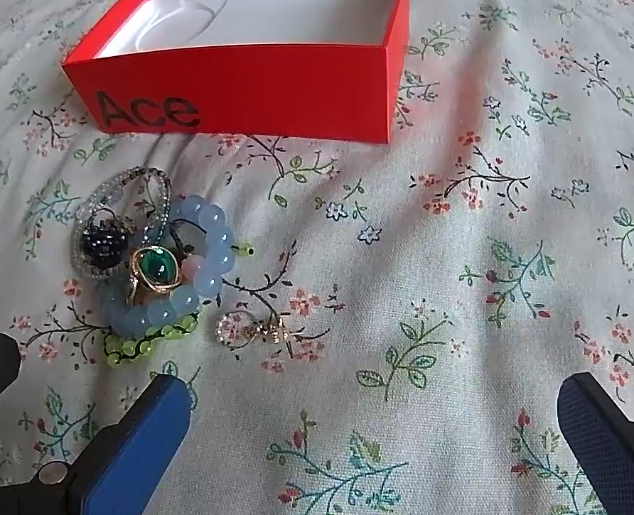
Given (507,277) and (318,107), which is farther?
(318,107)

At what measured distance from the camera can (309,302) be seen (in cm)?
17.3

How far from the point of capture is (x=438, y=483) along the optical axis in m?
0.131

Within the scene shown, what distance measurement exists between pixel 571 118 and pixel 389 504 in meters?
0.218

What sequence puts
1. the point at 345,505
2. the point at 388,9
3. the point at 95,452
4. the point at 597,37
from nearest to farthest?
1. the point at 95,452
2. the point at 345,505
3. the point at 388,9
4. the point at 597,37

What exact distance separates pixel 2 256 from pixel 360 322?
21.1 cm

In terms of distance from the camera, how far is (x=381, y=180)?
197 mm

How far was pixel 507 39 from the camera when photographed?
0.239 m

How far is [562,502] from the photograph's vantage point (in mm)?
120

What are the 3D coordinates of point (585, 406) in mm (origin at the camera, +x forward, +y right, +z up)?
(81, 60, -35)

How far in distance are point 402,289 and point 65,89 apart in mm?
277

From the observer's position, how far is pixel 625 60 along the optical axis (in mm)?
232

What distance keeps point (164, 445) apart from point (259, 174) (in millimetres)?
139

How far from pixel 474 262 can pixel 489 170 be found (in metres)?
0.050

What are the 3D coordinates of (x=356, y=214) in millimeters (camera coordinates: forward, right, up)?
(191, 17, 19)

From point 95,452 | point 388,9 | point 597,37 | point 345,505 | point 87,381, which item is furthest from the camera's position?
point 597,37

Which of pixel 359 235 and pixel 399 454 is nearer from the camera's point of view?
pixel 399 454

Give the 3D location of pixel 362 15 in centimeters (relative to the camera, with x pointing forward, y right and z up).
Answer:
(19.7, 1.9, 12.3)

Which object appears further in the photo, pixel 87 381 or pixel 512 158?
pixel 512 158

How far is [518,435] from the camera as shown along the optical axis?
136 millimetres

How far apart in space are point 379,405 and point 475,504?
0.050 metres

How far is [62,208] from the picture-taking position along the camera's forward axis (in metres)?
0.220

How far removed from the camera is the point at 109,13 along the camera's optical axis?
22.1 centimetres
